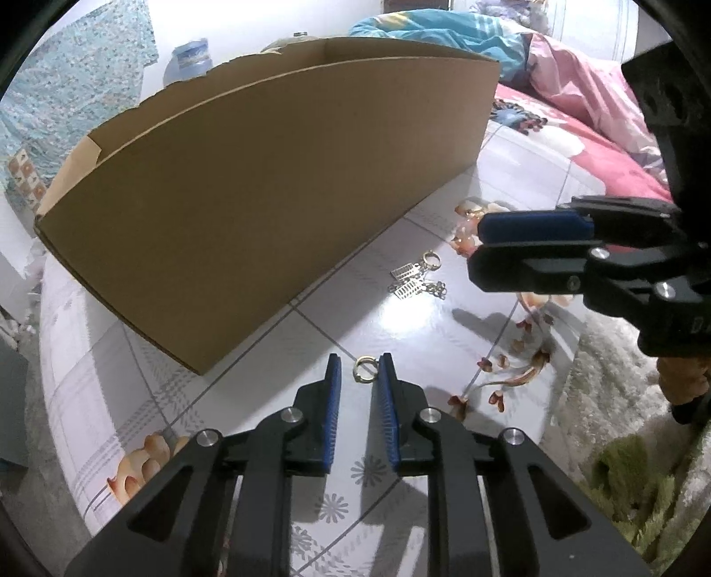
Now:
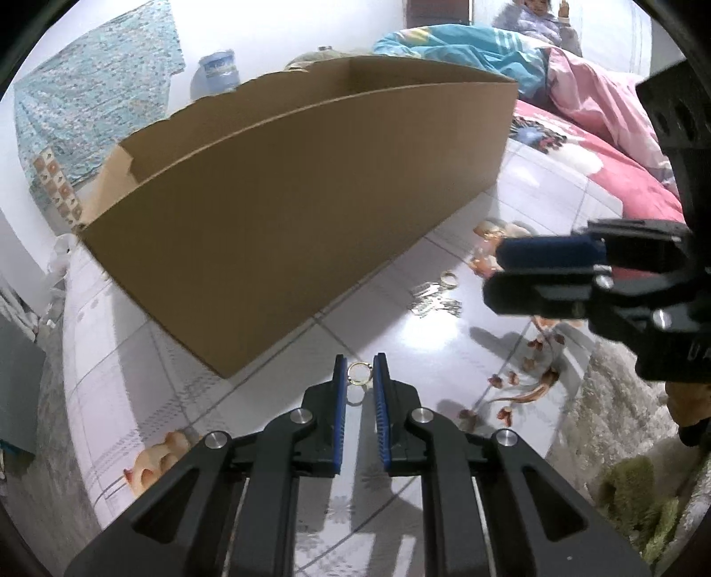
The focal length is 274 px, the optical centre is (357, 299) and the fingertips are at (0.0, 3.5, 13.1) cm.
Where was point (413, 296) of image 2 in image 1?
[395, 278]
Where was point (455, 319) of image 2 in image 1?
[440, 301]
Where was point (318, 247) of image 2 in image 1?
[294, 229]
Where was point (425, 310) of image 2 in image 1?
[407, 292]
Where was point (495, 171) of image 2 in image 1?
[475, 151]
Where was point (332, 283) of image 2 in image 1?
[309, 268]
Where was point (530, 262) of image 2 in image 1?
[520, 236]
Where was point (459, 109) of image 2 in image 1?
[441, 85]
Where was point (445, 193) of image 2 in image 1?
[424, 173]
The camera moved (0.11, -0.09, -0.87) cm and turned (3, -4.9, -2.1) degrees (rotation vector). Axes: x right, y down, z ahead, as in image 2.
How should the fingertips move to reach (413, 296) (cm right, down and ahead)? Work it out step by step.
Match in image 1: (395, 278)
Lens distortion: small
Corrected for the turn = (395, 278) rotated by (-3, 4.9, 2.1) degrees = (420, 294)
Parallax in x = 420 − 413 = 7 px, too small to triangulate
Estimated depth ≈ 16.5 cm
Right of the camera = (x − centre x) × depth ÷ focal length = (413 − 357) × 16.5 ÷ 274 = 3.4 cm
Down from the camera = (y − centre y) × depth ÷ focal length = (296 − 299) × 16.5 ÷ 274 = -0.2 cm
From the fingertips = (right, down, depth) − fingertips = (3.4, -0.2, 16.5) − (0.0, 3.5, 13.1) = (3.4, -3.7, 3.4) cm
If I closed now, would that point be between the fingertips? no
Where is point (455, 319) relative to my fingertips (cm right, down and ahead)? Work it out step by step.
Match in image 1: (440, 301)
Lens distortion: too large to triangulate
Estimated depth ≈ 15.4 cm
Right of the camera ≈ 5.8 cm
Down from the camera ≈ 1.2 cm
From the fingertips = (right, down, depth) − fingertips = (5.8, 1.2, 15.4) − (0.0, 3.5, 13.1) = (5.8, -2.3, 2.3) cm
If I closed now, would that point be between the fingertips? no
